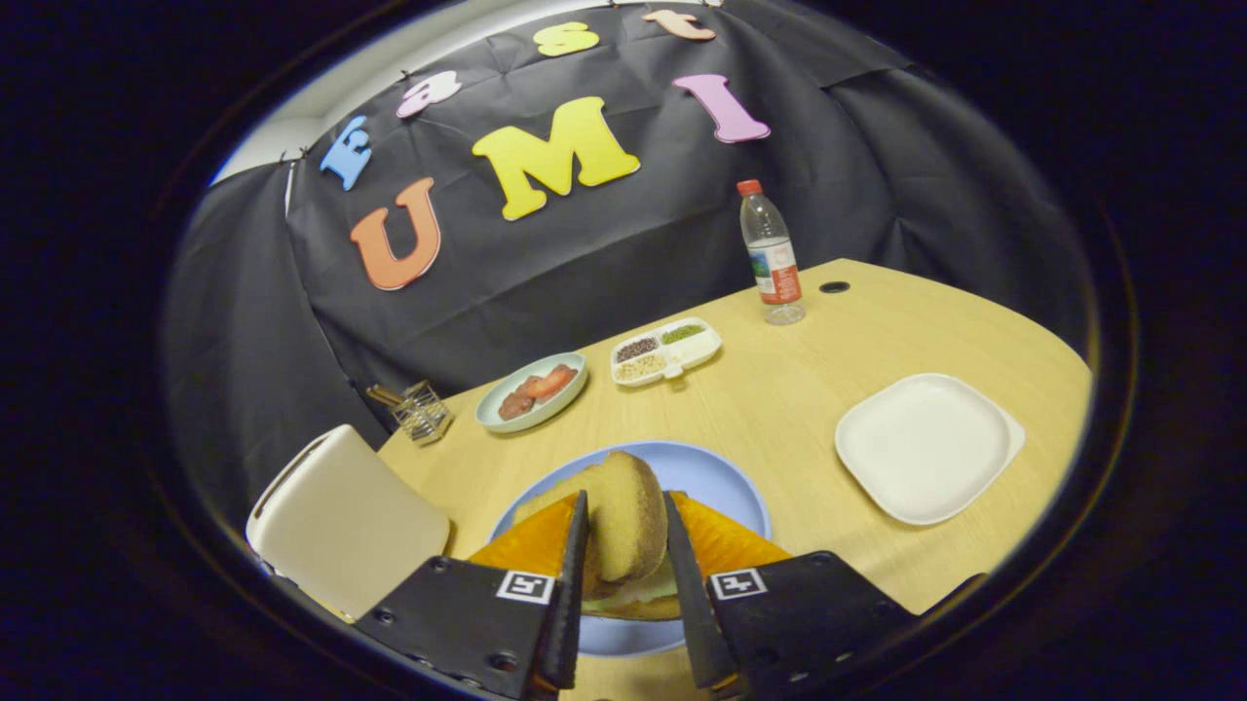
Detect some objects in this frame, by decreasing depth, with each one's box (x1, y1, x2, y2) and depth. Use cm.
- orange letter: [350, 177, 440, 290], 61.9 cm
- yellow letter: [472, 96, 640, 221], 54.5 cm
- red meat slice: [521, 363, 576, 399], 47.7 cm
- red meat slice: [499, 391, 534, 421], 45.5 cm
- white divided tray: [610, 316, 722, 387], 42.5 cm
- clear plastic bottle: [737, 180, 805, 325], 35.0 cm

